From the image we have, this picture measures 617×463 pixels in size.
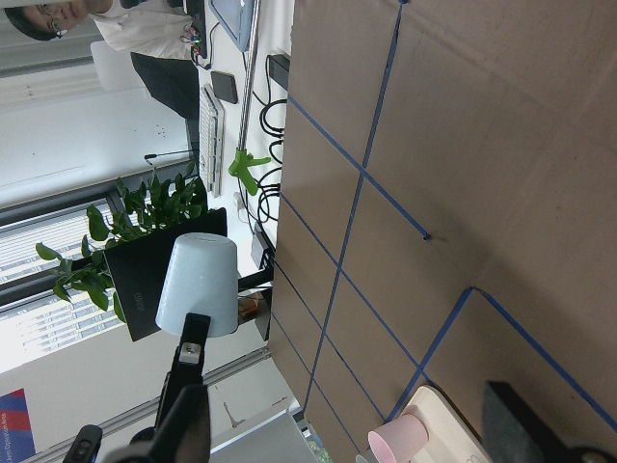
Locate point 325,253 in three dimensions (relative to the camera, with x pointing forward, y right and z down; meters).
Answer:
(0.908, 0.030, 0.044)

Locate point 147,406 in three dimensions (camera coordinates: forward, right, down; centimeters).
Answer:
(135.1, -49.3, 52.8)

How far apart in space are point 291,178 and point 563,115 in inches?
23.31

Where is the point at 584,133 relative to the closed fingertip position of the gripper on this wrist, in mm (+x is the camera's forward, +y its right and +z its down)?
(232, 229, -143)

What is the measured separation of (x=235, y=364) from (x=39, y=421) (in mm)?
1526

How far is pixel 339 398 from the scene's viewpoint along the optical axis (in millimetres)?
1097

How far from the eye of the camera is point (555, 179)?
430 mm

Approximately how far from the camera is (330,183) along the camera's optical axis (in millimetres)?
801

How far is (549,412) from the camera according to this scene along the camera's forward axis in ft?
1.740

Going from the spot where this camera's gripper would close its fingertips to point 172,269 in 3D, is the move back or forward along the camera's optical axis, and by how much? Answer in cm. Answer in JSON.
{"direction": "forward", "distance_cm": 27.4}

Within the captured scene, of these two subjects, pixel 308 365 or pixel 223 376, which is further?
pixel 223 376

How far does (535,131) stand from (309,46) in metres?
0.409

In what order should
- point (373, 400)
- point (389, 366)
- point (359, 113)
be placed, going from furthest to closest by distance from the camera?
1. point (373, 400)
2. point (389, 366)
3. point (359, 113)

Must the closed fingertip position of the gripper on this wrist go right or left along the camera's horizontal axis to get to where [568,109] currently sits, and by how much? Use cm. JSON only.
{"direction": "right", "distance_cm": 21.7}

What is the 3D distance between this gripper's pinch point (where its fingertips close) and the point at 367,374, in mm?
803

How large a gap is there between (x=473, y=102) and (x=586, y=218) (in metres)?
0.164

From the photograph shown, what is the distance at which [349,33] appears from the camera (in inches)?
24.48

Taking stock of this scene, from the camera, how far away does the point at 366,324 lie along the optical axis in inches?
33.61

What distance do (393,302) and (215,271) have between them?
1.310ft

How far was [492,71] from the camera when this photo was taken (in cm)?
45.0

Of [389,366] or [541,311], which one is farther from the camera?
[389,366]

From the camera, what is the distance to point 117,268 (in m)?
1.106

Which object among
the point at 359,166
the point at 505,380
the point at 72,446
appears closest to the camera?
the point at 72,446

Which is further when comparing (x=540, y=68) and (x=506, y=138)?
(x=506, y=138)

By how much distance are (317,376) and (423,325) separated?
1.850ft

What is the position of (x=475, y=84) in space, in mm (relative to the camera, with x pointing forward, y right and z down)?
(472, 174, -155)

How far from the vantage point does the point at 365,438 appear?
3.414 feet
